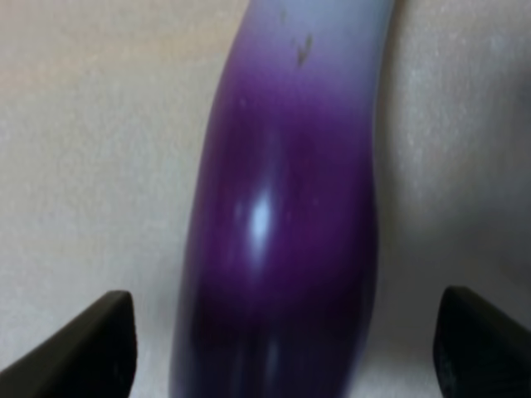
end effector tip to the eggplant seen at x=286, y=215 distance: 0.032 metres
